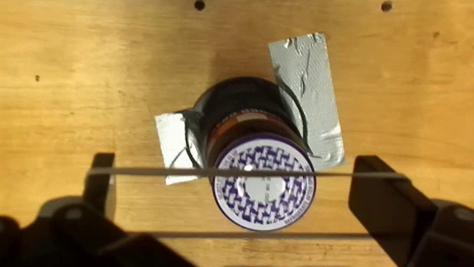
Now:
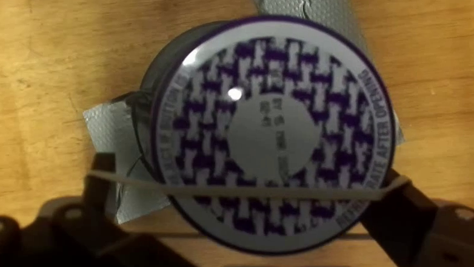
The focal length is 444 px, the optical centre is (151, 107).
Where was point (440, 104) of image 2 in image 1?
[371, 147]
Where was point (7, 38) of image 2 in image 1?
[114, 64]
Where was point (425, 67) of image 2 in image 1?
[368, 124]
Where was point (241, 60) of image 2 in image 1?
[257, 155]
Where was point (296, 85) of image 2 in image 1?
[278, 168]
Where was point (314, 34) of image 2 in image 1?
[290, 149]
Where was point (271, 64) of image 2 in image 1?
[270, 158]
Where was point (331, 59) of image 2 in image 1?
[295, 160]
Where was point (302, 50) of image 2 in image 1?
[283, 155]
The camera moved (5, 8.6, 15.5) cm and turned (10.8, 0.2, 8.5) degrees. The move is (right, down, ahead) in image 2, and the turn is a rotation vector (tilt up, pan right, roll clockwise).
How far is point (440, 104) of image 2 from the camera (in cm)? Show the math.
Match in image 1: (371, 147)
Lens distortion: small
Corrected for the turn = (371, 147) rotated by (-10.8, -0.2, -8.5) degrees = (385, 199)
Shift in y = 199 - 104 = 95 px
Pixels from centre = 199 - 107 = 92 px
Depth = (focal length · move down - pixels from centre · move ahead) / shift = (444 · 8.6 - 92 · 15.5) / 95 = (3818.4 - 1426) / 95 = 2392.4 / 95 = 25.2 cm
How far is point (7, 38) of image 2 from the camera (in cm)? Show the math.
Match in image 1: (114, 64)
Lens distortion: small
Corrected for the turn = (114, 64) rotated by (-10.8, -0.2, -8.5) degrees = (113, 154)
Shift in y = 154 - 38 = 116 px
Pixels from centre = 154 - 107 = 47 px
Depth = (focal length · move down - pixels from centre · move ahead) / shift = (444 · 8.6 - 47 · 15.5) / 116 = (3818.4 - 728.5) / 116 = 3089.9 / 116 = 26.6 cm
